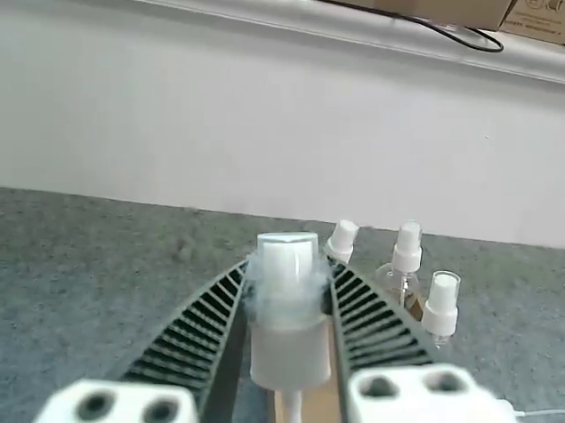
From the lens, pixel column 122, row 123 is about 0.453 meters away.
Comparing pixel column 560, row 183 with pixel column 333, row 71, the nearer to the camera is pixel column 333, row 71.
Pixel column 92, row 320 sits 0.368 meters from the camera.
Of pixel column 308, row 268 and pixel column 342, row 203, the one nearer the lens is pixel column 308, row 268.
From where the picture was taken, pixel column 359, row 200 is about 0.524 meters away.
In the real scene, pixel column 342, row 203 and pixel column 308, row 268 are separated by 0.415 meters, point to point.
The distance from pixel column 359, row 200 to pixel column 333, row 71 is 0.171 meters.
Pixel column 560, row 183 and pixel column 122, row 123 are 0.551 meters apart.
